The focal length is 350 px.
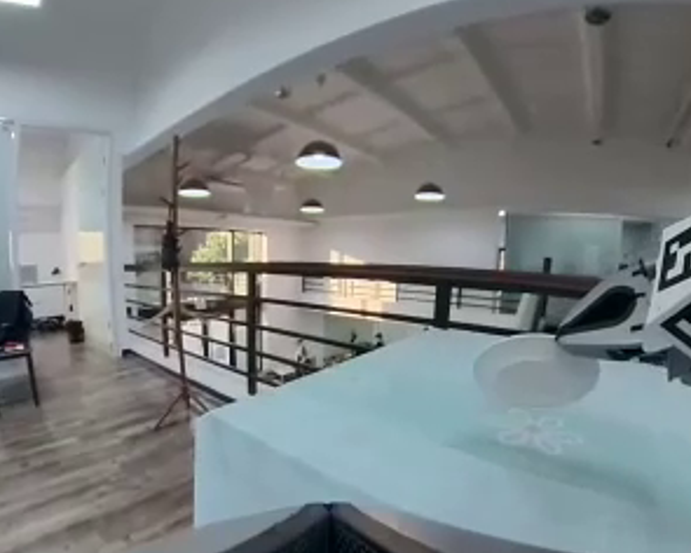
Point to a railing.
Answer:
(277, 301)

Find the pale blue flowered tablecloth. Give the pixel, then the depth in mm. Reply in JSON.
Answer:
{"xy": [464, 465], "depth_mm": 416}

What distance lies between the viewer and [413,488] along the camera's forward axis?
365 millimetres

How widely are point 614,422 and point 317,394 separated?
562 millimetres

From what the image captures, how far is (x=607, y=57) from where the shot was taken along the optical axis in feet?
11.064

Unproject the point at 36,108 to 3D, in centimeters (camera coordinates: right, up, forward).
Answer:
(-275.3, 164.8, 247.9)

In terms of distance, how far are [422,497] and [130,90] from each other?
4.291 meters

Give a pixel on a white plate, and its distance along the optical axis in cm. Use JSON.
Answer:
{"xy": [535, 371], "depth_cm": 35.7}

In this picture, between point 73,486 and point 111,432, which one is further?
point 111,432

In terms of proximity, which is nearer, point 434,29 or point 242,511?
point 242,511

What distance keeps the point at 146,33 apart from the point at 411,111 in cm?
395.0

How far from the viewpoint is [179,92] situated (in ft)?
8.638

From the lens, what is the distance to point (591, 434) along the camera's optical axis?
1.601 feet

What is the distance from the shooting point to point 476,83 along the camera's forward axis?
15.643 ft

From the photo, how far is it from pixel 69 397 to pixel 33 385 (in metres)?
0.282

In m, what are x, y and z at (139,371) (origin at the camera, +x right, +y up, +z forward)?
(-1.897, -0.834, 2.861)

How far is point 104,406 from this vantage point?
2.057 meters

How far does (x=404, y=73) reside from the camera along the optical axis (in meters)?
4.751

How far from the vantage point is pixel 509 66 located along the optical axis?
422.1 cm

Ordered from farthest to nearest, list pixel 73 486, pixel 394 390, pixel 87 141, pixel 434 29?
1. pixel 87 141
2. pixel 434 29
3. pixel 73 486
4. pixel 394 390
